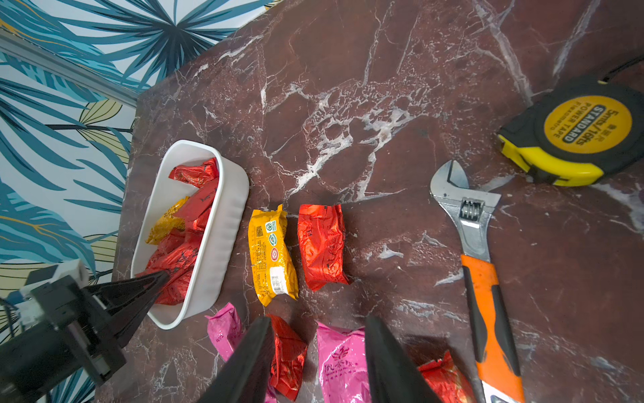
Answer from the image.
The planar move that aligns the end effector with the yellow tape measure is 18.4 cm right and 5.2 cm up.
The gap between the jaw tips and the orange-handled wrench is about 18.4 cm.
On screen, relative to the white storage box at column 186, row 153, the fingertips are lower.
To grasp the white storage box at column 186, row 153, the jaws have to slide left.
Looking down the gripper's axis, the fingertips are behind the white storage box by 30.4 cm.
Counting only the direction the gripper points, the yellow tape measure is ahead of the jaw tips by 10.1 cm.
